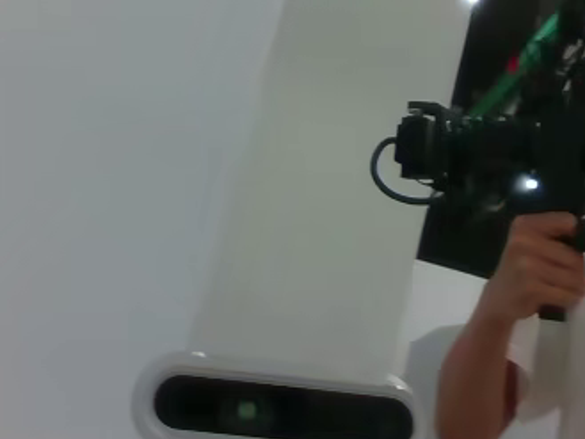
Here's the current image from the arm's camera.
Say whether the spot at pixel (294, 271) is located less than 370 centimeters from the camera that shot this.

Yes

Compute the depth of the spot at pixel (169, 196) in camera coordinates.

87.7 centimeters

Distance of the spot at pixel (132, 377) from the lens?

84.1 centimeters

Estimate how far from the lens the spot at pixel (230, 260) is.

183.2 centimeters

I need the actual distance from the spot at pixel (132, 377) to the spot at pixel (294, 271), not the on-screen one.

102.4 centimeters

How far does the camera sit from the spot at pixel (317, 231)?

187.9 centimeters

